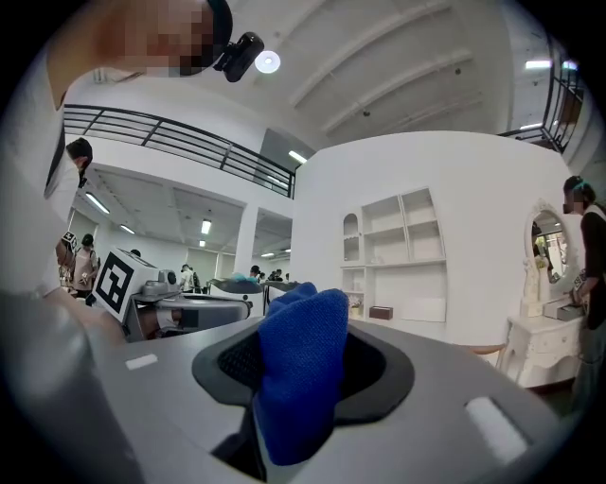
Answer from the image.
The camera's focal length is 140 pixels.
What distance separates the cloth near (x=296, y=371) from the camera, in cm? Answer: 6.6 cm
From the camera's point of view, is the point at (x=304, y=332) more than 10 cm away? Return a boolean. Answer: False
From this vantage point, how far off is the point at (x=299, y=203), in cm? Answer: 282.0 cm
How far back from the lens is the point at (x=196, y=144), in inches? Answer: 77.1 in
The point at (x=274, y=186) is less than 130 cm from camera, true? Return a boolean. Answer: False
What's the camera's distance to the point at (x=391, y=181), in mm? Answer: 1432 mm
